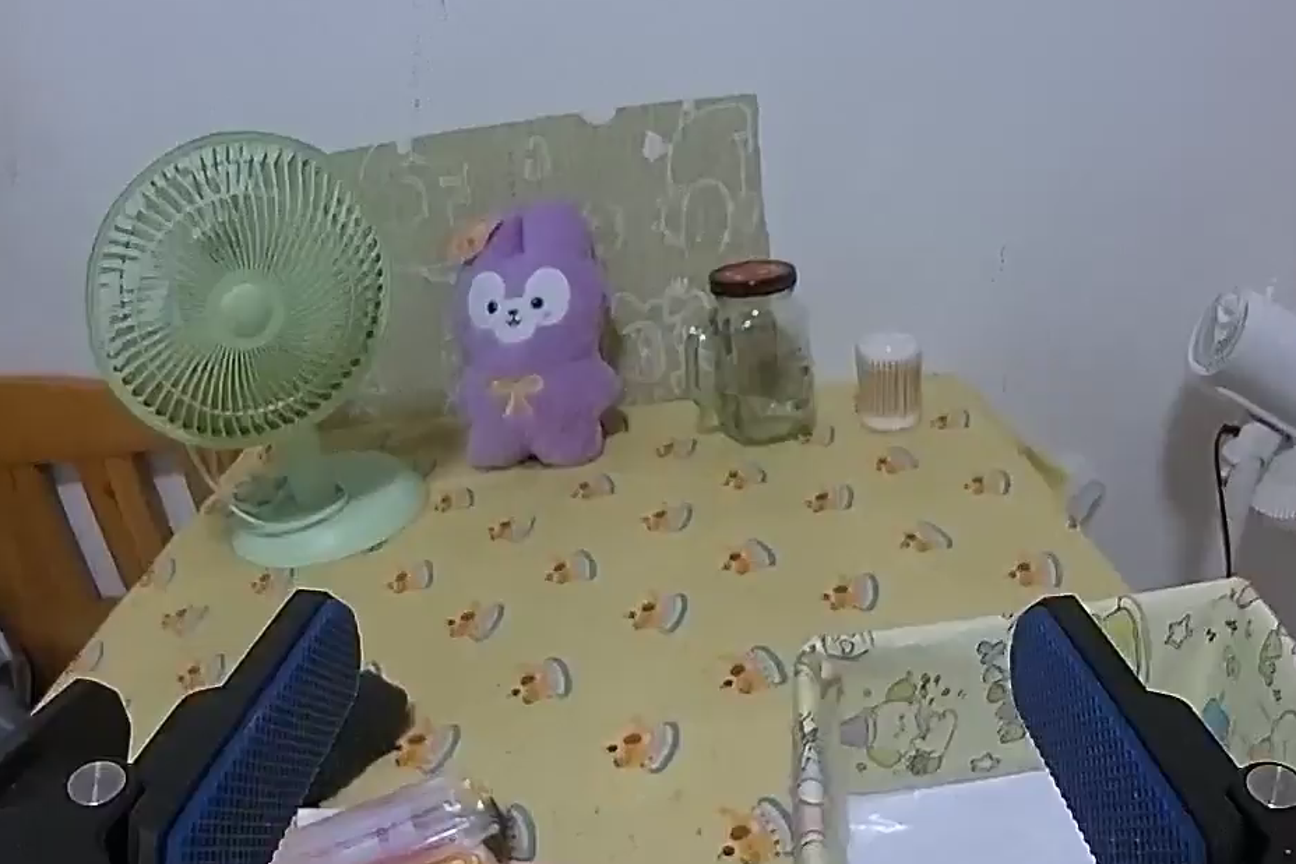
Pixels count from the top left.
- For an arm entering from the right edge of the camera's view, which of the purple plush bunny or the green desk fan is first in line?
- The purple plush bunny
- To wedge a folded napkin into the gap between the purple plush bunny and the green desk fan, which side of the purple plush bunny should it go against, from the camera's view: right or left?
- Left
